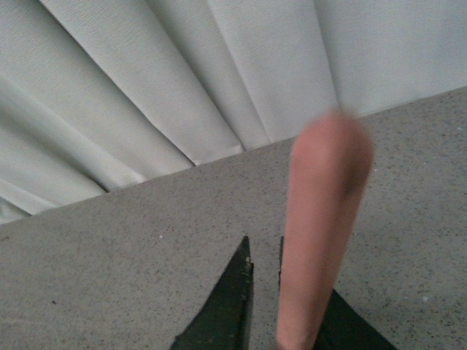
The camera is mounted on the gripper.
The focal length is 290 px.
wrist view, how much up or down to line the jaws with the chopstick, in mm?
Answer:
41 up
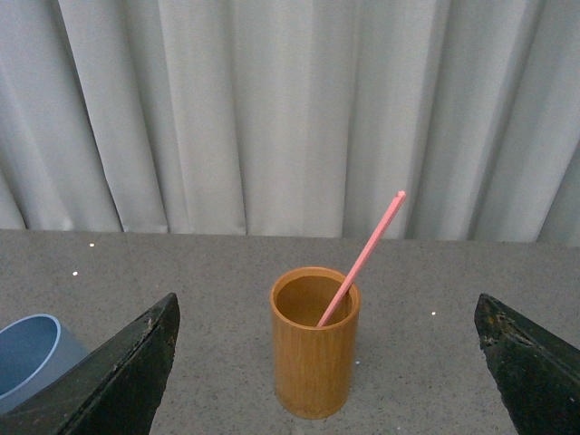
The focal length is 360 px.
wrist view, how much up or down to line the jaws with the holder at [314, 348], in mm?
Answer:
172 down
